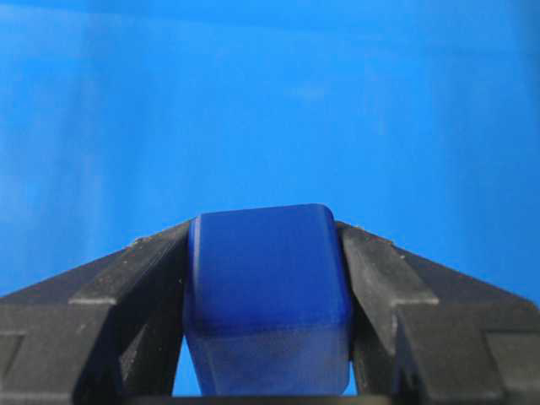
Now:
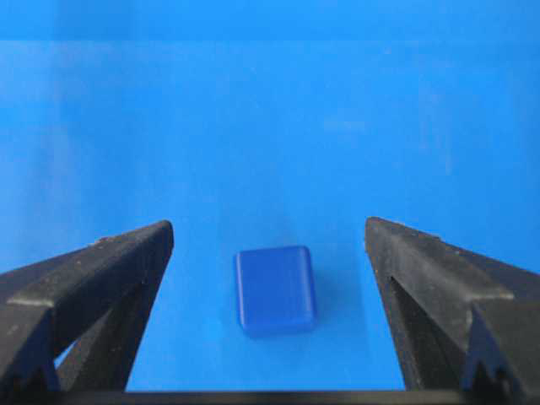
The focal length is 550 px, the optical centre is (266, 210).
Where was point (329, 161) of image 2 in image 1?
[289, 92]
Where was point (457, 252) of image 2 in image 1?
on the gripper
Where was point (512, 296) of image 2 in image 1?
on the gripper
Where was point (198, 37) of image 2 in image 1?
out of view
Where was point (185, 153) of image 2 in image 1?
[180, 78]
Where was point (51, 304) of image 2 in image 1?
on the gripper
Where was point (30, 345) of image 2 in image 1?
on the gripper
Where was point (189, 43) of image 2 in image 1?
out of view
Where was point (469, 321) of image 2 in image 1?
on the gripper
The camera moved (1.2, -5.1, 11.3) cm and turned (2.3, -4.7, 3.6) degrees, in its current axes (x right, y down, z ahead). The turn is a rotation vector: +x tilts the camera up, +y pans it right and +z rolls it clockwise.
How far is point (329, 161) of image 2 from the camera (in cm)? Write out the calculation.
In image 1: (289, 92)
Lens distortion: small
Without the rotation = (289, 92) rotated by (-2.3, 4.7, -3.6) degrees = (327, 112)
Parallax in y = 112 - 161 = -49 px
Pixels from centre = 112 - 210 = -98 px
Depth = (focal length * move down - pixels from centre * move ahead) / parallax = (550 * (-5.1) - (-98) * 11.3) / (-49) = (-2805 - (-1107.4)) / (-49) = -1697.6 / (-49) = 34.6 cm
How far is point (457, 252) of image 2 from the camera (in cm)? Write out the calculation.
In image 1: it moves with the camera, so can't triangulate
Depth: about 12.2 cm
